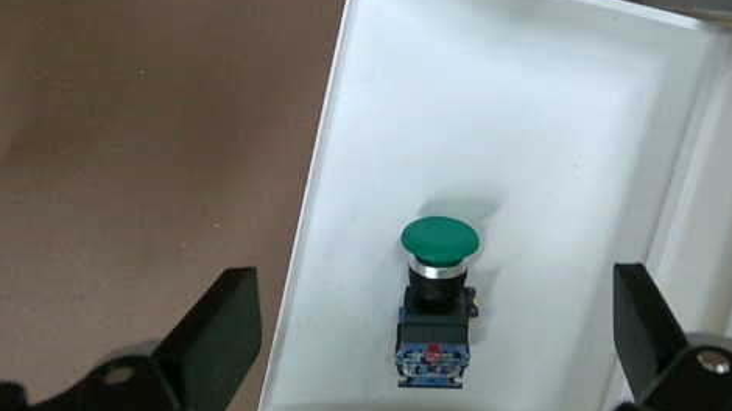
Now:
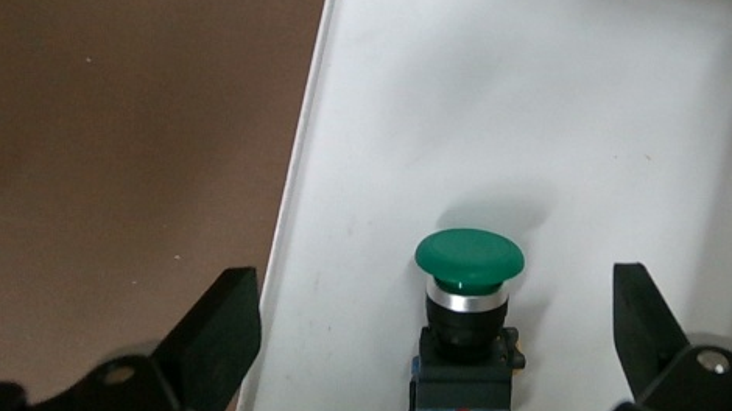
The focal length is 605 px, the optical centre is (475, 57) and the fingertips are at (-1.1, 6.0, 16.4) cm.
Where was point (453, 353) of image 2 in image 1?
[428, 306]
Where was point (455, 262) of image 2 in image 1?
[429, 244]
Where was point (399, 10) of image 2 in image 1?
[391, 56]
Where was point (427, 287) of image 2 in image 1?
[409, 259]
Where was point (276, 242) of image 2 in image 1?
[300, 226]
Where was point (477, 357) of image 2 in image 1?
[444, 308]
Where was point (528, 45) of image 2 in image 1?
[488, 84]
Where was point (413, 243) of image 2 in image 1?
[400, 227]
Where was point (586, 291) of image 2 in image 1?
[527, 263]
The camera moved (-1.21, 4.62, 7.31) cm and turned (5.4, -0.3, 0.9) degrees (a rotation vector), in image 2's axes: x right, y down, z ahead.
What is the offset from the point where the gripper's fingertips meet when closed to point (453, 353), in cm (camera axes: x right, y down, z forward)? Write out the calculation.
In image 1: (428, 306)
Lens distortion: small
Corrected for the turn = (428, 306) rotated by (-5.4, 0.3, -0.9) degrees = (434, 376)
Shift in y = 376 − 353 = 23 px
Pixels from centre = 376 − 57 = 319 px
Depth = (focal length × move down − pixels from centre × move ahead) / shift = (605 × 4.62 − 319 × 7.31) / 23 = (2795.1 − 2331.89) / 23 = 463.21 / 23 = 20.1 cm
Right of the camera = (x − centre x) × depth / focal length = (453 − 475) × 20.1 / 605 = -0.7 cm
Down from the camera = (y − centre y) × depth / focal length = (353 − 57) × 20.1 / 605 = 9.8 cm
From the fingertips = (right, down, depth) − fingertips = (-0.7, 9.8, 20.1) − (-1.1, 6.0, 16.4) = (0.4, 3.8, 3.7) cm
If I closed now, would that point be between the fingertips? no
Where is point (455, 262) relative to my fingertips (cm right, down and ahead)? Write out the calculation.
In image 1: (429, 244)
Lens distortion: small
Corrected for the turn = (429, 244) rotated by (-5.4, 0.3, -0.9) degrees = (434, 309)
Shift in y = 309 − 262 = 47 px
Pixels from centre = 309 − 57 = 252 px
Depth = (focal length × move down − pixels from centre × move ahead) / shift = (605 × 4.62 − 252 × 7.31) / 47 = (2795.1 − 1842.12) / 47 = 952.98 / 47 = 20.3 cm
Right of the camera = (x − centre x) × depth / focal length = (455 − 475) × 20.3 / 605 = -0.7 cm
Down from the camera = (y − centre y) × depth / focal length = (262 − 57) × 20.3 / 605 = 6.9 cm
From the fingertips = (right, down, depth) − fingertips = (-0.7, 6.9, 20.3) − (-1.1, 6.0, 16.4) = (0.4, 0.9, 3.9) cm
If I closed now, would that point be between the fingertips? no
